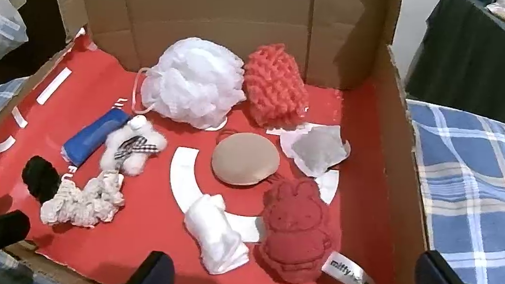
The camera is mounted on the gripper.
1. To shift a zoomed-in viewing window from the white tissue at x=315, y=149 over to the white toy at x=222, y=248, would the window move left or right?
Left.
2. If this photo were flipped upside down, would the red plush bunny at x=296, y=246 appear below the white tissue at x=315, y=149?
No.
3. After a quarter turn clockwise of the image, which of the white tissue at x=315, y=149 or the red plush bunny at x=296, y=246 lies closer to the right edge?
The white tissue.
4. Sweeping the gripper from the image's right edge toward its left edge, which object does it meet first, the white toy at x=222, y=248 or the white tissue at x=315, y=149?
The white tissue.
